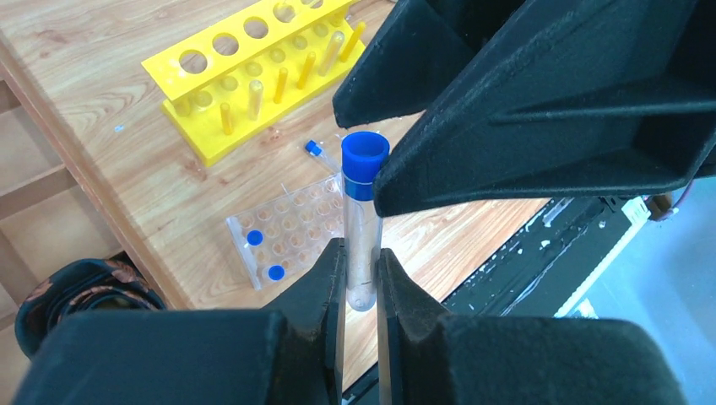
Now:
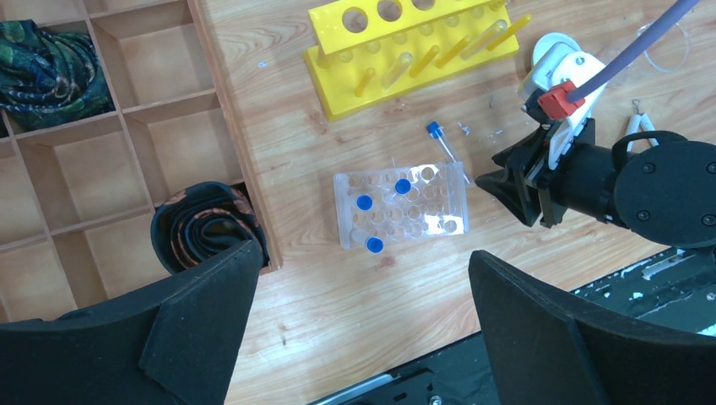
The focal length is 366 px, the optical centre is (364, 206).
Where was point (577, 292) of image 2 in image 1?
[493, 258]
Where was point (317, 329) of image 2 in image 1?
hidden
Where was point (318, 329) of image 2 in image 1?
hidden
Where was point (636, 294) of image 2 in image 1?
[544, 243]
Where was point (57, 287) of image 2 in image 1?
out of view
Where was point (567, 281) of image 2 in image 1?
[482, 250]
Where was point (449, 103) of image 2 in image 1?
[321, 119]
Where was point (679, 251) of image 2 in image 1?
[565, 193]
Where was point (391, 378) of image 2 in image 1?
[346, 401]
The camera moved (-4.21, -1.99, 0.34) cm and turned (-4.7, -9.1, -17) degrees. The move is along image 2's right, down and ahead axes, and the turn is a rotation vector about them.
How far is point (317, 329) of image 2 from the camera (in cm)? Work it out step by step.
In image 1: hidden, so can't triangulate
Estimated depth: about 39.0 cm
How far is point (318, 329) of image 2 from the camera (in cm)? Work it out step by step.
In image 1: hidden, so can't triangulate
Estimated depth: about 39.0 cm
